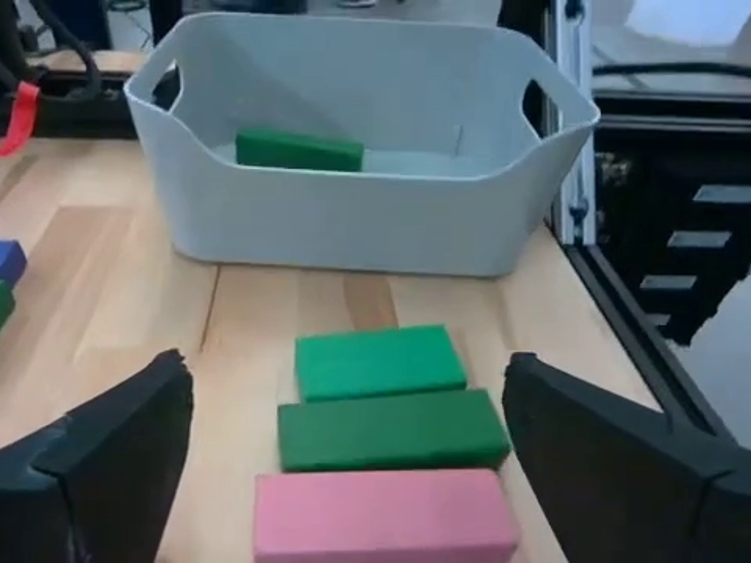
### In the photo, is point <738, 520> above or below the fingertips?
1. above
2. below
2

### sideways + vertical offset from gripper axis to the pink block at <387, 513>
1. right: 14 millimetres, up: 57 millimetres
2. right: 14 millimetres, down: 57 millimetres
2

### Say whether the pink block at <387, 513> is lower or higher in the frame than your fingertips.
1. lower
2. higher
1

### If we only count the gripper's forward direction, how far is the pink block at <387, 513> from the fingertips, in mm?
19 millimetres

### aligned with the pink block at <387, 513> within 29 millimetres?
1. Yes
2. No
2

